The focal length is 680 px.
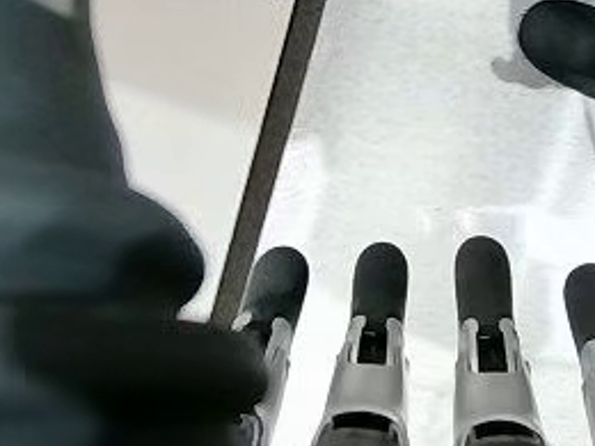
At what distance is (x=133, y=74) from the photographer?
1.412ft

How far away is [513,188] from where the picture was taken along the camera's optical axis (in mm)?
554

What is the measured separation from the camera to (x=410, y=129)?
58.4 centimetres

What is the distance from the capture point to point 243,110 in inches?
21.54

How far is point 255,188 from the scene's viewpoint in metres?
0.616

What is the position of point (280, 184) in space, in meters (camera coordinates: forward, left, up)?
(0.641, 0.016, 0.037)

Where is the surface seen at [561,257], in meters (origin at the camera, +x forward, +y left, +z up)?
(0.543, -0.220, -0.030)

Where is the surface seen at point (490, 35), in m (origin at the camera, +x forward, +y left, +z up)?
(0.542, -0.161, 0.157)

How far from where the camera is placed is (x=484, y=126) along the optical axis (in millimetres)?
557

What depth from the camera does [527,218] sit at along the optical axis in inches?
21.76

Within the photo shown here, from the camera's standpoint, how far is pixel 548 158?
1.764 feet

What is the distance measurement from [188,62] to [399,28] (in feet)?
0.657

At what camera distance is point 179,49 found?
457 mm
